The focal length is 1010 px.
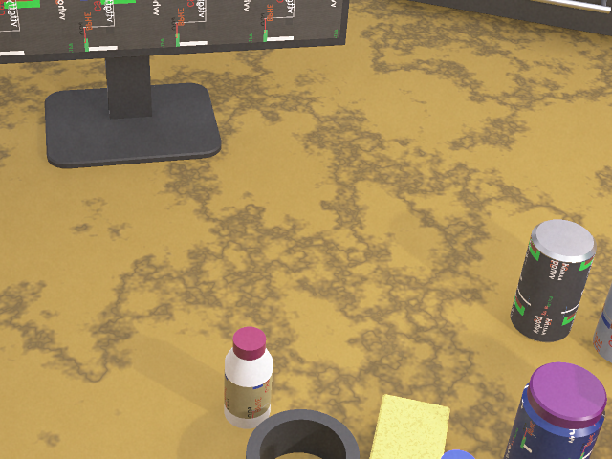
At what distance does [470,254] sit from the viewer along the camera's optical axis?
1177mm

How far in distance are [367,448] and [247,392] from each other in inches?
5.04

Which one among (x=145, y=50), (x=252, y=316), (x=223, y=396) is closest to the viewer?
(x=223, y=396)

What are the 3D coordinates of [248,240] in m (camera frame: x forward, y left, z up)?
(1.173, 0.067, -0.013)

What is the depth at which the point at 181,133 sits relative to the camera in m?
1.314

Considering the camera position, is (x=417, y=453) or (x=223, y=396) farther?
(x=223, y=396)

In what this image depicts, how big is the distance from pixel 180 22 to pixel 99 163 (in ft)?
0.661

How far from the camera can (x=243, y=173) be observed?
127.2 centimetres

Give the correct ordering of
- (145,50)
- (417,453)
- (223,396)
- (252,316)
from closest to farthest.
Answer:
(417,453) < (223,396) < (252,316) < (145,50)

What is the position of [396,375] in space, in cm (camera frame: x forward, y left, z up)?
(102.6, -9.2, -14.8)

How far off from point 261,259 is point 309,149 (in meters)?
0.227

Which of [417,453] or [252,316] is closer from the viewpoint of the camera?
[417,453]

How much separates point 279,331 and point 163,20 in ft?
1.414

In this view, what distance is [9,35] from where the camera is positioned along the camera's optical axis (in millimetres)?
1213

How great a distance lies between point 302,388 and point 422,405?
12.6 cm

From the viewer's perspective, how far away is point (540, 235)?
101.8 centimetres

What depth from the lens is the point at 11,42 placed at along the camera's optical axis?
3.999 feet

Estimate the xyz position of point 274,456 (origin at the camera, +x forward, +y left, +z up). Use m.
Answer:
(0.935, 0.029, -0.210)

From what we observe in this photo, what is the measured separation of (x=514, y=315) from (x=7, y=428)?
0.527m

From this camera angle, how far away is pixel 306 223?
1.204m

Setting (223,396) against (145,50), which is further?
(145,50)

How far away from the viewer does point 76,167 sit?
1.257 m

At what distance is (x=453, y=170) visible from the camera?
1.303 meters
